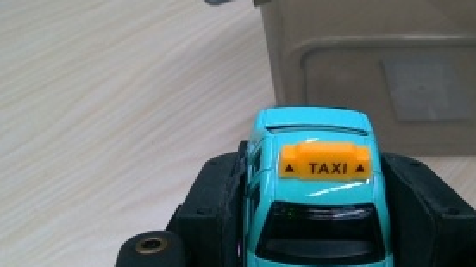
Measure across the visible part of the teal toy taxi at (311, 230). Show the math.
Physical size ≈ 3.3 cm
Edges: (244, 230), (390, 230)
Size in the image = 390 - 244 = 146 px
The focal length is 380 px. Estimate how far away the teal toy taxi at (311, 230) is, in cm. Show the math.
Distance = focal length × physical size / size in the image = 380 × 3.3 / 146 = 8.6 cm
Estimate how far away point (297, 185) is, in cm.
8.7
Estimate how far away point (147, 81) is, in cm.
29.0
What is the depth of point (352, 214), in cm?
8.5
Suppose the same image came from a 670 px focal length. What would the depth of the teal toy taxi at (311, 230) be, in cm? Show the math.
Distance = focal length × physical size / size in the image = 670 × 3.3 / 146 = 15.1 cm
